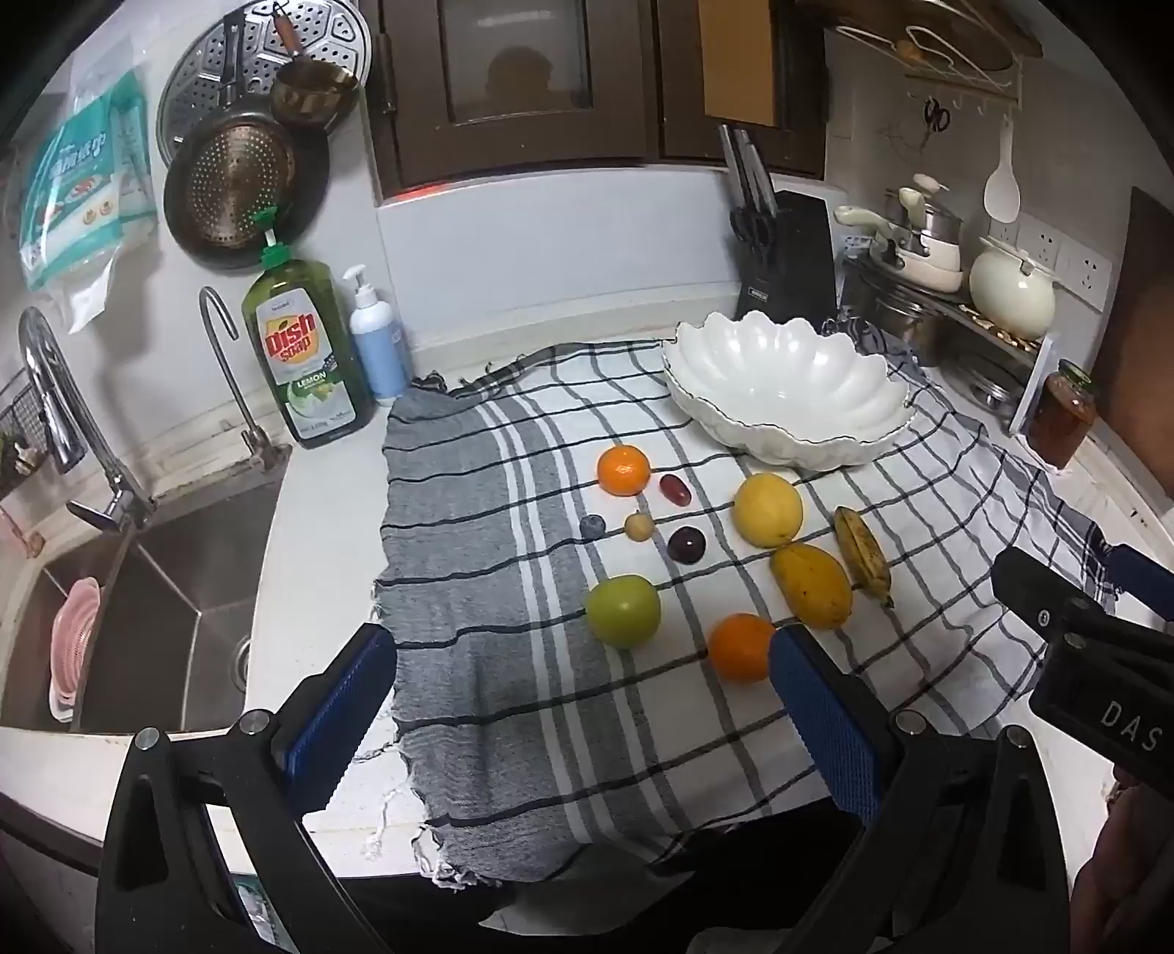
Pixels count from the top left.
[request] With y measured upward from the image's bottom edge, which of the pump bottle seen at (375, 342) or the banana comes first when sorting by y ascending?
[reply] The banana
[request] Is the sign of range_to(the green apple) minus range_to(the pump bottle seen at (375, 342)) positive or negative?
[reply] Negative
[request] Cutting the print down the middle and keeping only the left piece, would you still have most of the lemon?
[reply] No
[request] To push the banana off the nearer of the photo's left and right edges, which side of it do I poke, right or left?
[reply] Left
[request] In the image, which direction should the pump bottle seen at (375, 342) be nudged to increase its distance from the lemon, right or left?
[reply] Left
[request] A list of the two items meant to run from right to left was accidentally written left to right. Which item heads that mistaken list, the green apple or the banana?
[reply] The green apple
